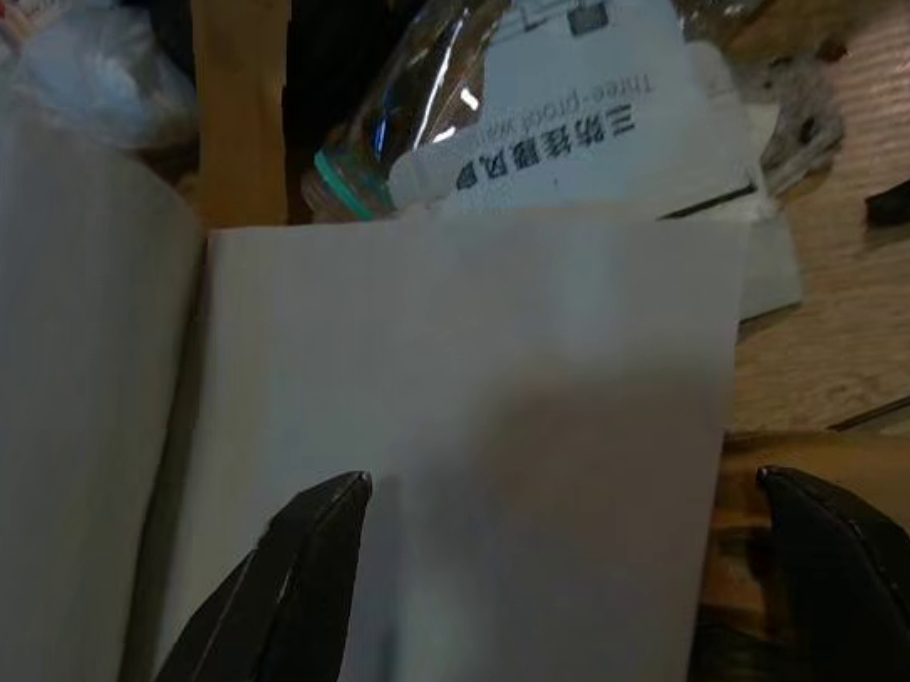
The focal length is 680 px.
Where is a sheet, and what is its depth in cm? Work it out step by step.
Location: (523, 372)
Endpoints: (187, 478), (706, 532)
Apparent span = √((706 − 187)² + (532 − 478)²) = 522 px
Actual span ≈ 9.6 cm
Depth = focal length × actual span ÷ apparent span = 680 × 9.6 ÷ 522 = 12.5 cm
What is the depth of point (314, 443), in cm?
13.3
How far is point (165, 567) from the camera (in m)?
0.128
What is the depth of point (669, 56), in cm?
14.3
